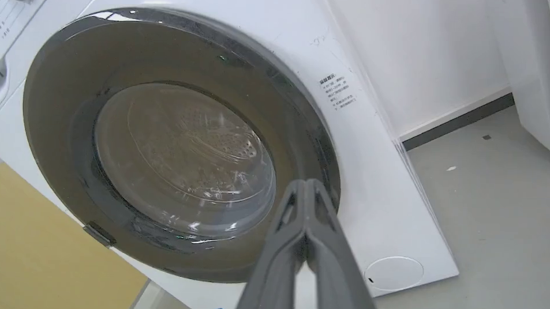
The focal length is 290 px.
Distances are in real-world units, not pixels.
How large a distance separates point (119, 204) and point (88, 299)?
2.470 feet

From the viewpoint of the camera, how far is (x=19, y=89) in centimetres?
46.2

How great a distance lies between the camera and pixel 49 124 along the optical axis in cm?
44.3

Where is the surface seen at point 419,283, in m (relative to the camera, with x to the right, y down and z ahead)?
(0.294, 0.264, 0.538)

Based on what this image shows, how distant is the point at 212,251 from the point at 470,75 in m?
0.830

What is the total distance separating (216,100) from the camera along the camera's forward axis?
1.248 ft

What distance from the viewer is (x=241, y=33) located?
34.6 centimetres

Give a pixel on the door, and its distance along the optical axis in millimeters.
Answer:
(65, 139), 462 millimeters

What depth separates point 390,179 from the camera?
1.363 feet

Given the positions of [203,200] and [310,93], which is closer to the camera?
[310,93]

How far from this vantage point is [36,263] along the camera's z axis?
3.129 feet

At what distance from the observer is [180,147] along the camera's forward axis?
1.631ft

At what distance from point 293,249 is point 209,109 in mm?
384

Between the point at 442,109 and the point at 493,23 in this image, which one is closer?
the point at 493,23

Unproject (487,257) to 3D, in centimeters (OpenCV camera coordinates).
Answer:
(43.2, 20.9, 52.4)

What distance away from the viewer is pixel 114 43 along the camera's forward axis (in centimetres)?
35.9

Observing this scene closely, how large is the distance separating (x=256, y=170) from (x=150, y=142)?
0.184 metres

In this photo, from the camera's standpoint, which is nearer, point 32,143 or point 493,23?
point 32,143
